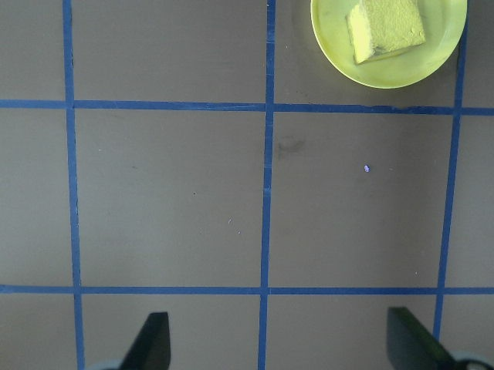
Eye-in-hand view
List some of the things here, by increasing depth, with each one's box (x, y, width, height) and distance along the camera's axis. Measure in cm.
- yellow cake slice: [347, 0, 79, 64]; 37.5 cm
- yellow plate: [311, 0, 156, 89]; 43.1 cm

